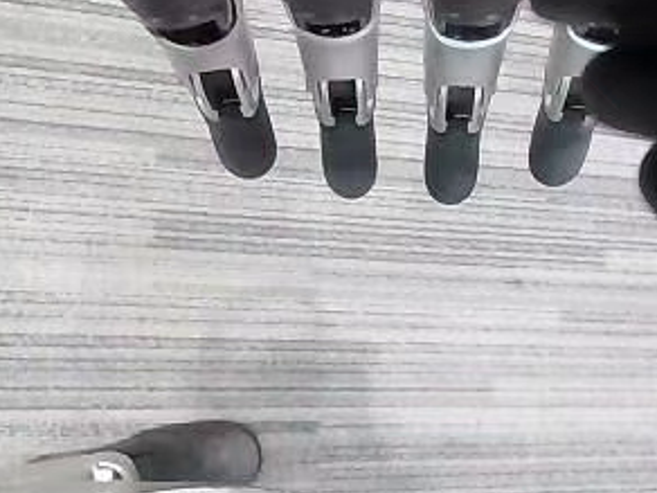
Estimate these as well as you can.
Q1. Work out how far the surface at (214, 345) is from the surface at (214, 1). Measure in mm. Leave out the unit.
A1. 466

Q2. How far is the surface at (73, 138) from the surface at (61, 379), in mm? Leave out the unit.
A2. 185

Q3. Checking: how far is the surface at (277, 478) from my camera right now, in mm? Leave out the unit.
A3. 555

Q4. How far does the surface at (340, 88) lie from the point of view of this shot, in mm? Leave out the unit.
A4. 163

Q5. distance from camera to the surface at (61, 379), in mm? Leave out the unit.
A5. 549

